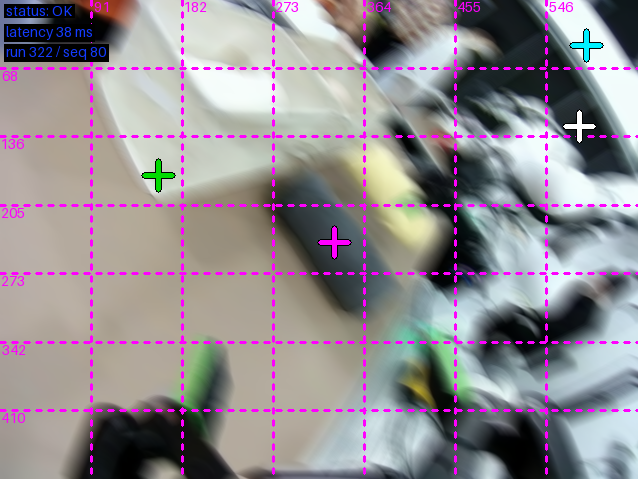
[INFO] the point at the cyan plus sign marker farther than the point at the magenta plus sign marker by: 221.4 centimeters
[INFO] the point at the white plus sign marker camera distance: 314.5 centimeters
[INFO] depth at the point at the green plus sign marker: 36.3 centimeters
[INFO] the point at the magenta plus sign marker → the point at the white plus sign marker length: 416.7 centimeters
